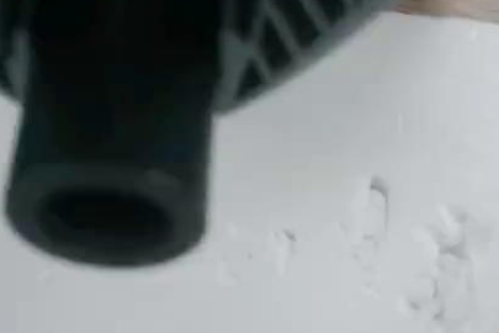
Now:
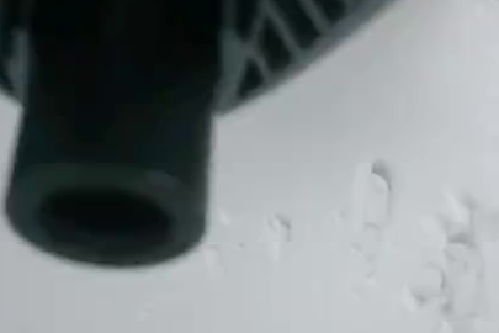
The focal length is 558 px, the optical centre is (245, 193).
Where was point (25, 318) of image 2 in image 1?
[36, 314]
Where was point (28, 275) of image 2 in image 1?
[41, 273]
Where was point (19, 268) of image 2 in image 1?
[32, 266]
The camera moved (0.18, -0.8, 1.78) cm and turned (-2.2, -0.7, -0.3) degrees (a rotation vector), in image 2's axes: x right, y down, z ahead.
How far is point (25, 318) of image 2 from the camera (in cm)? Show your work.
Same point in image 1: (36, 314)
Lens distortion: small
With the camera's turn undone = (36, 314) rotated by (2.2, 0.7, 0.3) degrees = (45, 290)
Parallax in y = 290 - 318 = -28 px
Pixels from centre = 290 - 193 = 97 px
Depth = (focal length · move down - pixels from centre · move ahead) / parallax = (558 · (-0.8) - 97 · 1.78) / (-28) = (-446.4 - 172.66) / (-28) = -619.06 / (-28) = 22.1 cm
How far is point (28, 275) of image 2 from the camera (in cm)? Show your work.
Same point in image 1: (41, 273)
Lens distortion: small
With the camera's turn undone = (41, 273) rotated by (2.2, 0.7, 0.3) degrees = (49, 250)
Parallax in y = 250 - 275 = -25 px
Pixels from centre = 250 - 193 = 57 px
Depth = (focal length · move down - pixels from centre · move ahead) / parallax = (558 · (-0.8) - 57 · 1.78) / (-25) = (-446.4 - 101.46) / (-25) = -547.86 / (-25) = 21.9 cm
